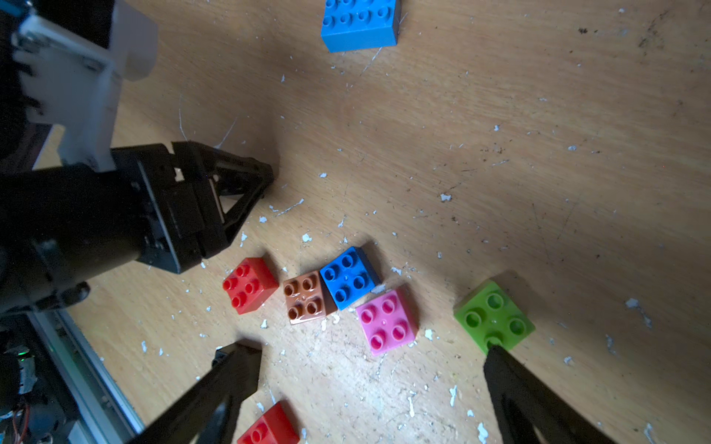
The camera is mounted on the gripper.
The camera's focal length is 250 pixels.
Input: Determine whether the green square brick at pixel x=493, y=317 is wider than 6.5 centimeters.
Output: no
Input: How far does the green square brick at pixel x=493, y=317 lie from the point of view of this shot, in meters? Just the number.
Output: 0.145
